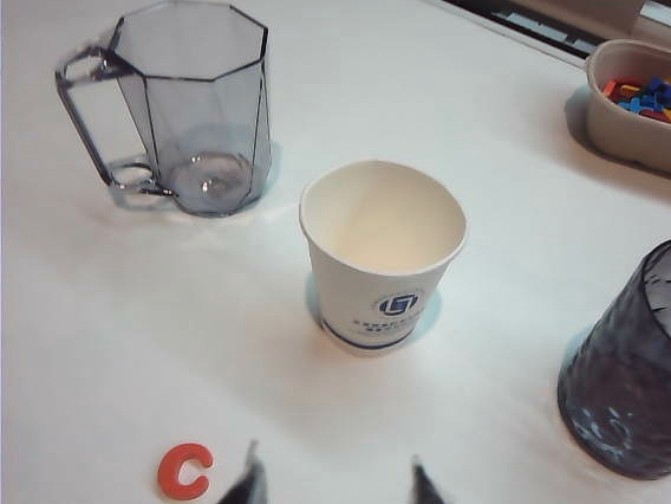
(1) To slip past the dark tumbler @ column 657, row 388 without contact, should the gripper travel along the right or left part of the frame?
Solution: left
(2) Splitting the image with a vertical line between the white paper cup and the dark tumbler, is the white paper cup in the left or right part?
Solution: left
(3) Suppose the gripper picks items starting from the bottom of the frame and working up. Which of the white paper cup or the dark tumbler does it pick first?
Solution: the dark tumbler
